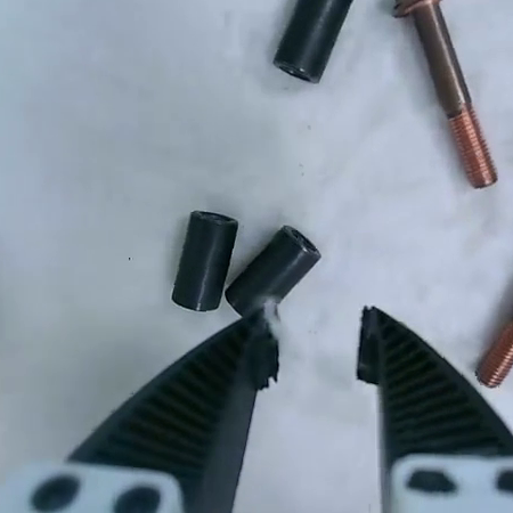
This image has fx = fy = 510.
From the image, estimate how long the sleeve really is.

3.7 centimeters

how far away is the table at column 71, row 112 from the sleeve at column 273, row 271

10.0 centimeters

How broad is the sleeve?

1.7 centimeters

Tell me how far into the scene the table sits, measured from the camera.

19.8 centimeters

